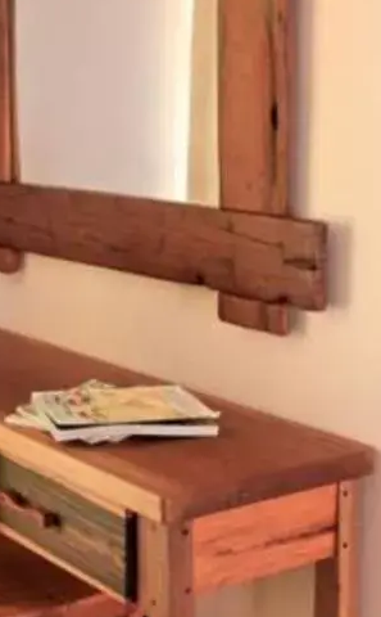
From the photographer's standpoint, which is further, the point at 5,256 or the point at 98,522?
the point at 5,256

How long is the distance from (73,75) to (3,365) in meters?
0.57

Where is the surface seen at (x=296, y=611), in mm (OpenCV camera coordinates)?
(169, 479, 2036)

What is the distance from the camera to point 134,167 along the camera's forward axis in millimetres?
2299

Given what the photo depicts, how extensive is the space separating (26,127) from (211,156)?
602 mm

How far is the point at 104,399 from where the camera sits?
1989 millimetres

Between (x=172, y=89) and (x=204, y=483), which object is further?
(x=172, y=89)

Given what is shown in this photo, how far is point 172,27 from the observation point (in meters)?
2.18

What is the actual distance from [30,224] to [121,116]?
1.12 ft

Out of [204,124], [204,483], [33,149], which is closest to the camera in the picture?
[204,483]

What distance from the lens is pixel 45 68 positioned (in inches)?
99.1

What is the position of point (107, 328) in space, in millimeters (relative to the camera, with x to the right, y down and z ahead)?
(-158, 38, 2424)

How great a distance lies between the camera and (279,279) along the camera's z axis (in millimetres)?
1958

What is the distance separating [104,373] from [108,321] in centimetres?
12

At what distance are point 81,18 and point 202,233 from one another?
22.1 inches

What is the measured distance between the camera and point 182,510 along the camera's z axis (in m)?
1.65

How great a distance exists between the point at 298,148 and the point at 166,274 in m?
0.37

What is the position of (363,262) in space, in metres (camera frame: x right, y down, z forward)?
(0.25, -0.07, 1.86)

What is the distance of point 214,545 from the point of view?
173 centimetres

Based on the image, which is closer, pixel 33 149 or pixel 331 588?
pixel 331 588

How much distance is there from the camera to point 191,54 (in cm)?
214

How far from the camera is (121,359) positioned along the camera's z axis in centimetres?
239

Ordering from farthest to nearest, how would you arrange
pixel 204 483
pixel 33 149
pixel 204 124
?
1. pixel 33 149
2. pixel 204 124
3. pixel 204 483
